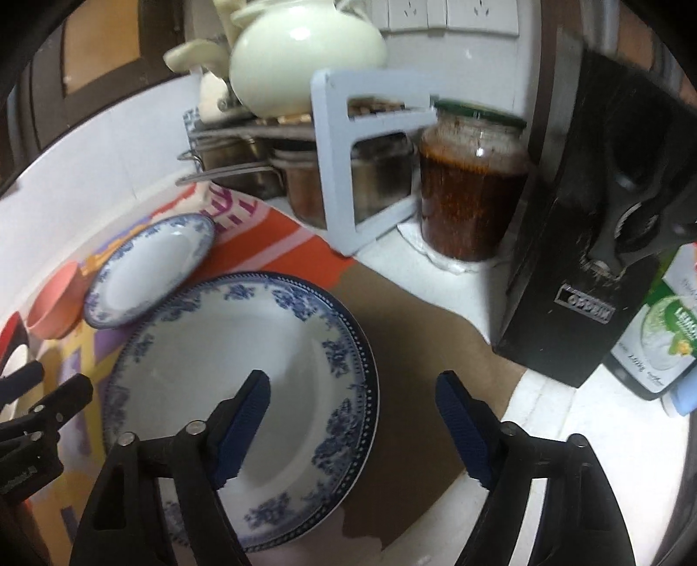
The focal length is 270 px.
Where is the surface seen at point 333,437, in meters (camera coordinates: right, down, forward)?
(-0.010, 0.075, 0.133)

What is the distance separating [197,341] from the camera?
19.3 centimetres

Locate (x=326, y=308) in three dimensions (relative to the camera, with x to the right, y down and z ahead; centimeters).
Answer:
(-1.9, 0.6, 19.4)

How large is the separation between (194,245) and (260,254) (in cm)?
9.9

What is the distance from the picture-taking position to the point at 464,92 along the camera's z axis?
0.227 metres

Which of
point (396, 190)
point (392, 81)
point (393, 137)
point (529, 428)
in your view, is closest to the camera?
point (529, 428)

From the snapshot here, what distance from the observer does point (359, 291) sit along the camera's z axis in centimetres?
22.5

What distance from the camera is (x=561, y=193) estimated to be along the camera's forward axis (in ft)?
0.313

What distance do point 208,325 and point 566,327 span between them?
26.1 cm

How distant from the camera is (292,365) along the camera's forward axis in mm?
175

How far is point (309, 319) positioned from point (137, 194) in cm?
45.6

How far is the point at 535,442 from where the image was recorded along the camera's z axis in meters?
0.062

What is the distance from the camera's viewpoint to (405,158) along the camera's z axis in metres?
0.253

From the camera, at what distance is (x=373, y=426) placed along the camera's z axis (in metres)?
0.132

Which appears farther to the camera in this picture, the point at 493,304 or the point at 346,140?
the point at 493,304

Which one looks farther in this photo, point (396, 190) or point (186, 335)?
point (396, 190)

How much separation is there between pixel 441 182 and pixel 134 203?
0.506m

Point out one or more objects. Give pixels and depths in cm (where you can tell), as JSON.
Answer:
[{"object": "black knife block", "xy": [587, 217]}, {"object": "white tiled worktop", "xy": [458, 283], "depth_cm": 22.6}, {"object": "sauce jar", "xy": [471, 183], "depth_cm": 18.1}]
